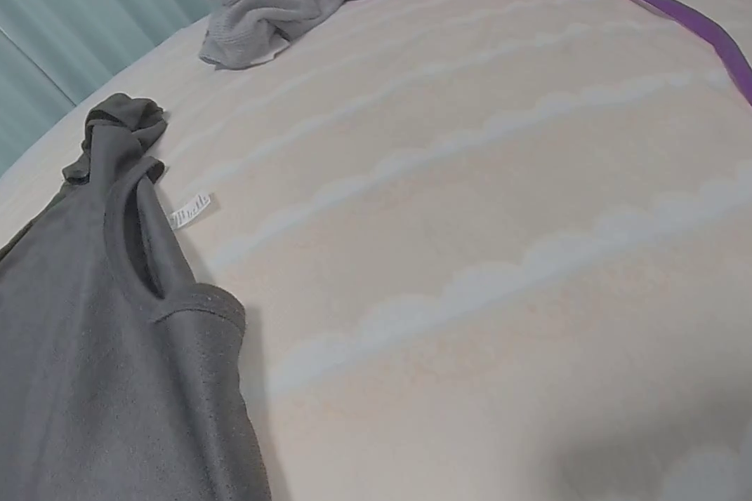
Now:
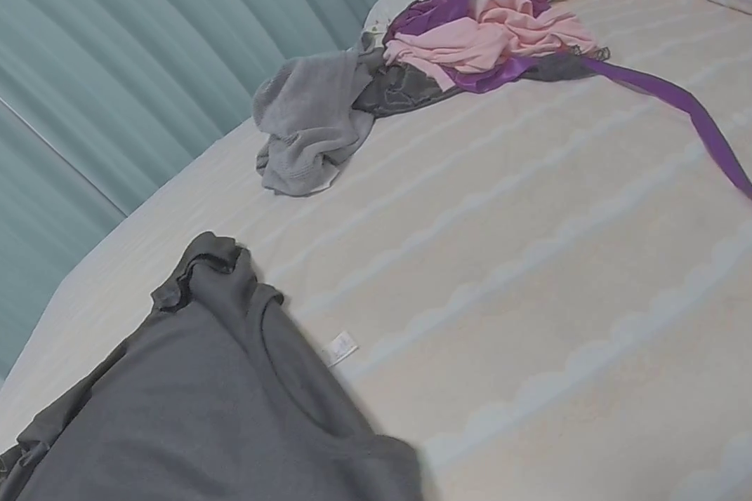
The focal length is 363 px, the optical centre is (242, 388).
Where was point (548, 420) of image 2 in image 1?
[483, 325]
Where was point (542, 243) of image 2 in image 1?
[509, 115]
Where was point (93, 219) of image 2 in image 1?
[43, 110]
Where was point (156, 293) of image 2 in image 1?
[68, 169]
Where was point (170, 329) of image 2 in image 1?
[71, 209]
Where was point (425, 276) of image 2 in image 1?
[351, 140]
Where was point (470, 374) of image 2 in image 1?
[381, 252]
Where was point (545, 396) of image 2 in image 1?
[483, 291]
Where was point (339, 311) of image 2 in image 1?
[240, 179]
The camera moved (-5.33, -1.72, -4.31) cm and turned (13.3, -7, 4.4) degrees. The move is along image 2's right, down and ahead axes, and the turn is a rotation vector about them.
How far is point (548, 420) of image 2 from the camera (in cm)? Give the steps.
Same point in image 1: (483, 325)
Lens distortion: too large to triangulate
Depth by eye: about 12.9 cm
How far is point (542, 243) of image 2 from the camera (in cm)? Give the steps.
Same point in image 1: (509, 115)
Lens distortion: too large to triangulate
Depth by eye: about 17.0 cm
